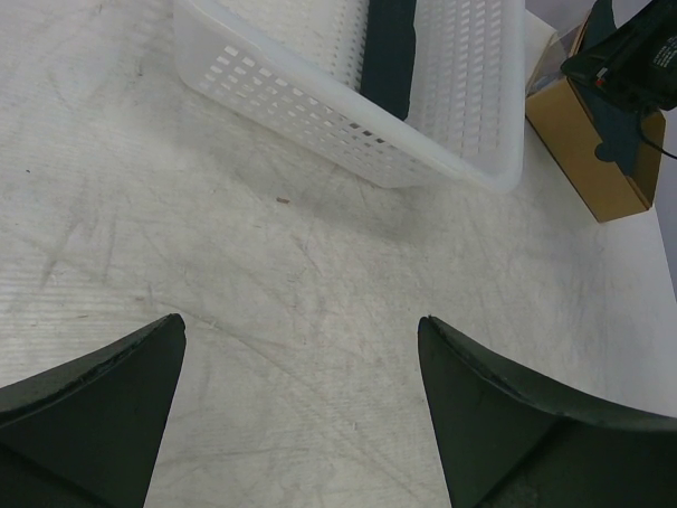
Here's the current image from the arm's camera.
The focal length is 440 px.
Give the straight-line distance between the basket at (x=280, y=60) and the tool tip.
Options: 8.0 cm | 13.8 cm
13.8 cm
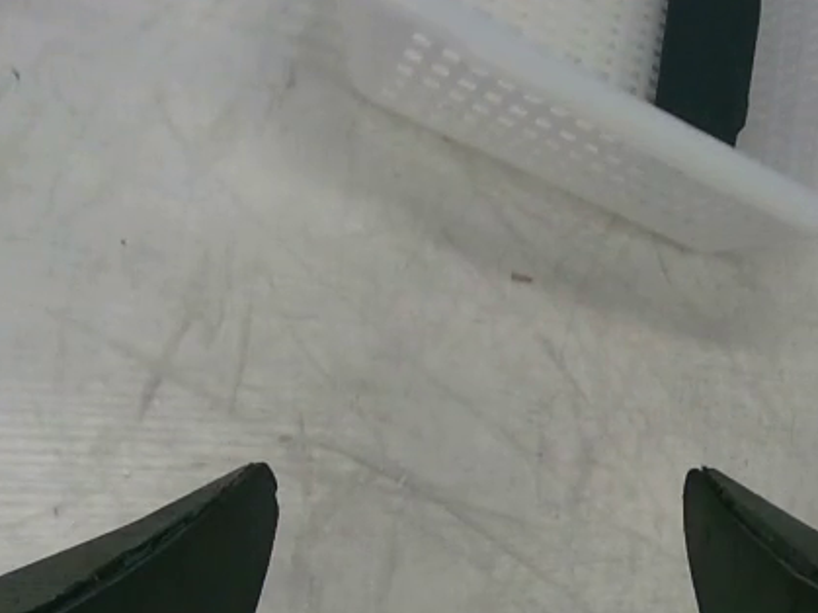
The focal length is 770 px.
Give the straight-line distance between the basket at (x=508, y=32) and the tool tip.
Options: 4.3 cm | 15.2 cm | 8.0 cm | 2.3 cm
15.2 cm
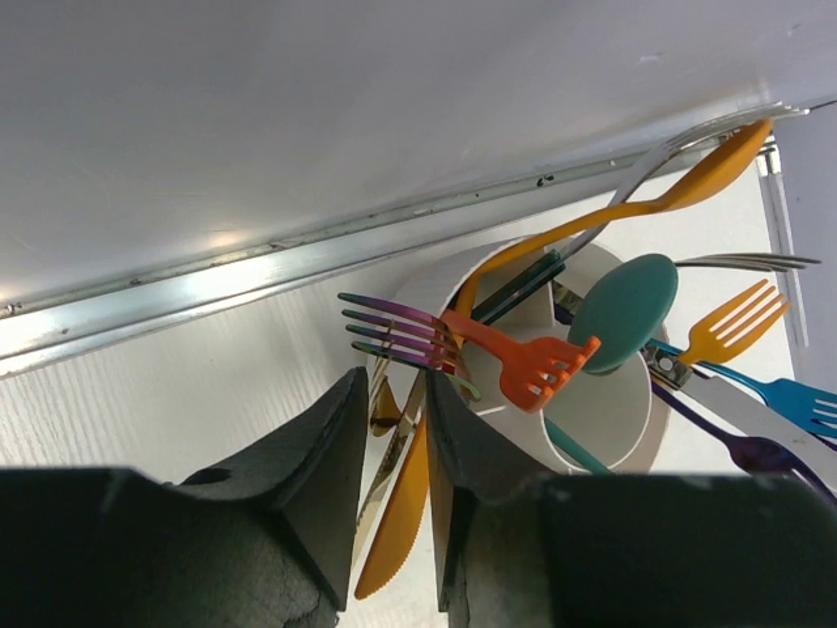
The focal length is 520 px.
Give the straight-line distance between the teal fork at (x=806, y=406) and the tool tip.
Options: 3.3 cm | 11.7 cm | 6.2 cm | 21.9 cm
21.9 cm
